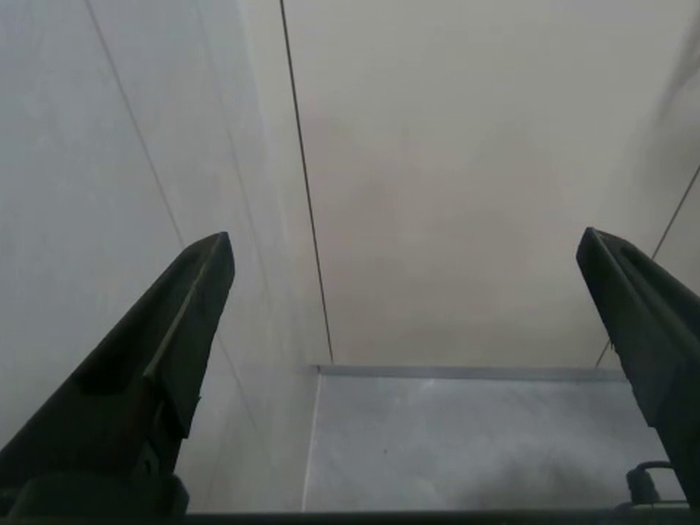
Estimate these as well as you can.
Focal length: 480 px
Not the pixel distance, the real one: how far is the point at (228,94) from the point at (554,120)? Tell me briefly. Looks like 0.327 meters.
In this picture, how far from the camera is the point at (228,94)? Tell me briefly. Looks like 0.385 meters.
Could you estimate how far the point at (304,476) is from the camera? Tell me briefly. It's roughly 0.662 meters from the lens.
